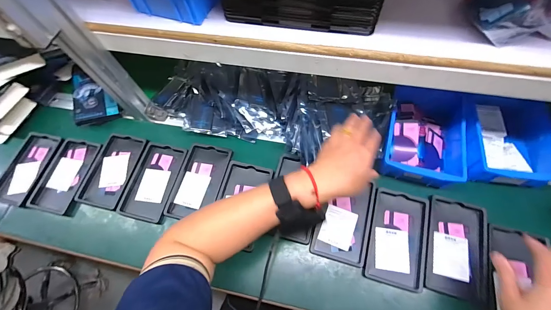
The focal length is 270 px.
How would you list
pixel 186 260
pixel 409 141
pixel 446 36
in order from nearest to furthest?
pixel 186 260 < pixel 446 36 < pixel 409 141

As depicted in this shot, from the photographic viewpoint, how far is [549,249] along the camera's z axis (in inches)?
13.85

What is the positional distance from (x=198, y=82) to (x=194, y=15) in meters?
0.208

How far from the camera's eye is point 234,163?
0.539 m

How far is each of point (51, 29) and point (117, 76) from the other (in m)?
0.136

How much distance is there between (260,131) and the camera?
0.557m

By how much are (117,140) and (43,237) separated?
0.235m

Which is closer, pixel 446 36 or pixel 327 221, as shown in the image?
pixel 446 36

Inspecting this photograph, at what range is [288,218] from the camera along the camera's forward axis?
1.172 feet

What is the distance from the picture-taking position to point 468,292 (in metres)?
0.425

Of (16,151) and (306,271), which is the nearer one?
(306,271)

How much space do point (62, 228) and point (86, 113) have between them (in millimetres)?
248

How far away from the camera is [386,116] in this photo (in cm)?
51.1

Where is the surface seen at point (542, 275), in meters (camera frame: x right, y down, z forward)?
(0.337, 0.152, 0.334)

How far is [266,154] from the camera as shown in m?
0.552

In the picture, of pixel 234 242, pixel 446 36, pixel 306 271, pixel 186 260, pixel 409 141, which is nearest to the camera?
pixel 186 260

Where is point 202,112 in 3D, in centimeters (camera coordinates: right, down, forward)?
(-15.9, -9.3, 57.6)

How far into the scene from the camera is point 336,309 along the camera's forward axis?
17.20 inches

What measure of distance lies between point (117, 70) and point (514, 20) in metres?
0.609

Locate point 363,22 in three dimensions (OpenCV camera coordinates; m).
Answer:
(0.119, -0.179, 0.357)

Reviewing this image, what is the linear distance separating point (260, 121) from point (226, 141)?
0.290ft

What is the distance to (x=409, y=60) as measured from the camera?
359mm

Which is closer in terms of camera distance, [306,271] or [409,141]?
[306,271]
